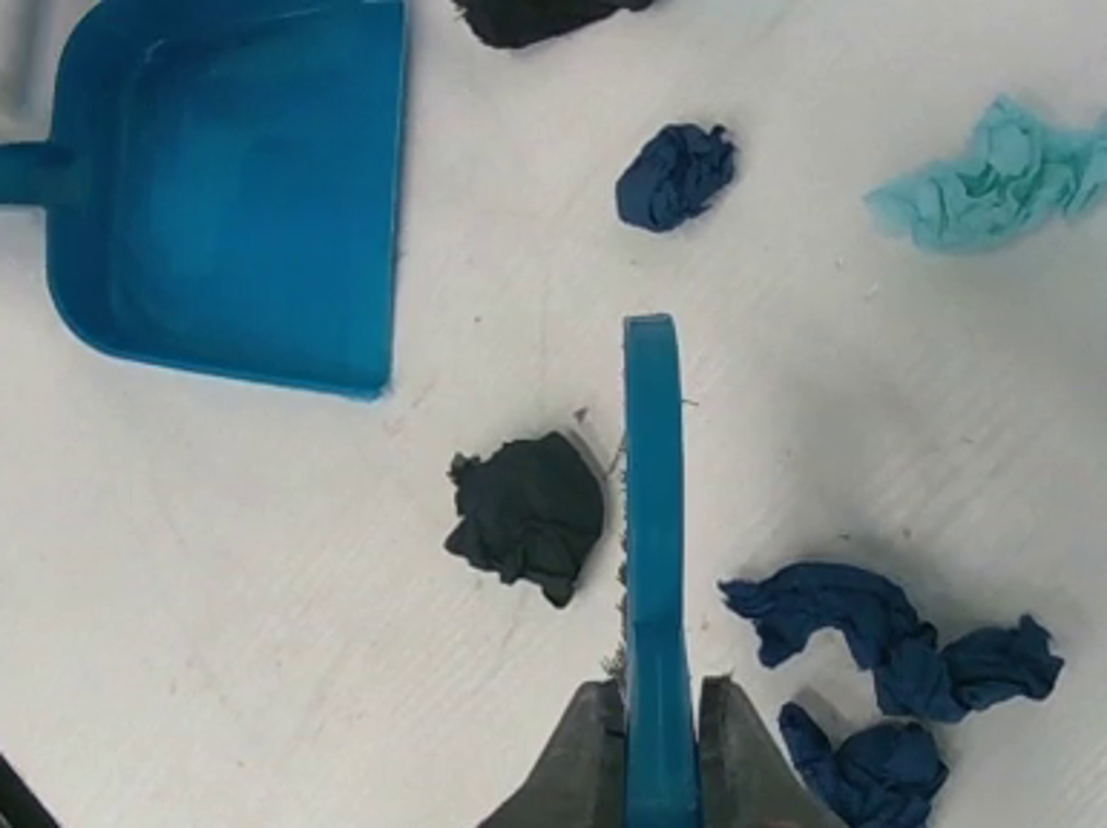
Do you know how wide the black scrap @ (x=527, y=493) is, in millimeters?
~47 mm

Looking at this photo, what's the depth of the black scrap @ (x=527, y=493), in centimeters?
~34.5 cm

